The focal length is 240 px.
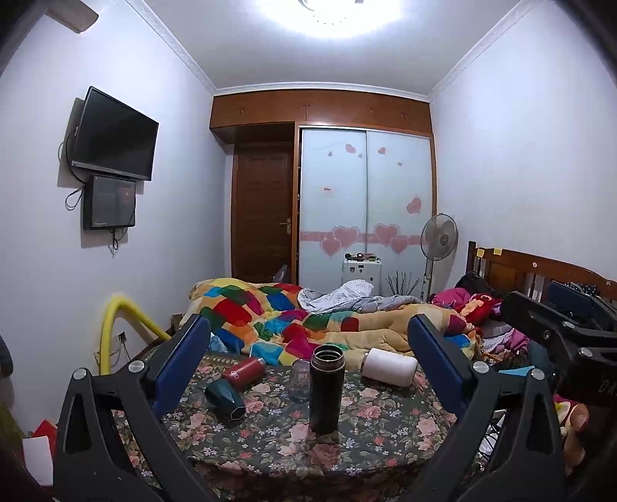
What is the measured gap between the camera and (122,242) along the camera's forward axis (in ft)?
3.768

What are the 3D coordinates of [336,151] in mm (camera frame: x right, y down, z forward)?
(288, -1016, 2325)

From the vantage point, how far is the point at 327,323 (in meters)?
1.047

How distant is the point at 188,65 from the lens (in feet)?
4.958

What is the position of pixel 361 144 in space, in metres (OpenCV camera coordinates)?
(0.552, -1.103, 2.300)

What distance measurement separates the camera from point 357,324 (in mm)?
1008

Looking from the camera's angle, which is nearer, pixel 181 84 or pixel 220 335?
pixel 220 335

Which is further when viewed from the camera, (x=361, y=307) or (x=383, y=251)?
(x=383, y=251)

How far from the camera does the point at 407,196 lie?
2.334 m

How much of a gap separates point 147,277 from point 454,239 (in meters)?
2.540

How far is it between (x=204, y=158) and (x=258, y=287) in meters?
1.727

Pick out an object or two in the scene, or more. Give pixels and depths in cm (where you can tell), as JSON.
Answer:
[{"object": "patchwork quilt", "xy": [293, 321], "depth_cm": 106.2}, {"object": "red bottle", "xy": [244, 368], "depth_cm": 53.0}, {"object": "dark green cup", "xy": [225, 397], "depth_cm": 40.9}, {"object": "floral table", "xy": [370, 425], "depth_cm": 39.2}, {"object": "yellow tube", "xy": [107, 328]}, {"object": "black flask", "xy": [327, 387], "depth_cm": 35.5}]

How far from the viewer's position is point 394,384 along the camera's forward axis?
49.9 cm

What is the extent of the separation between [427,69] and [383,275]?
2210mm

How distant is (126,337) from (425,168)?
121.85 inches

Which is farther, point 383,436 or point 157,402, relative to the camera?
point 383,436

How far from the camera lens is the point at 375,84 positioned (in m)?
2.105

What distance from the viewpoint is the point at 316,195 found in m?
2.391
